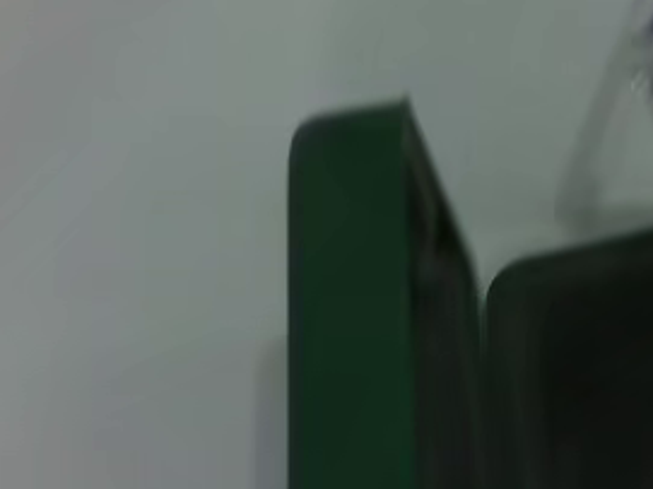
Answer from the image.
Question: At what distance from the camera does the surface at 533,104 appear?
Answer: 27.6 centimeters

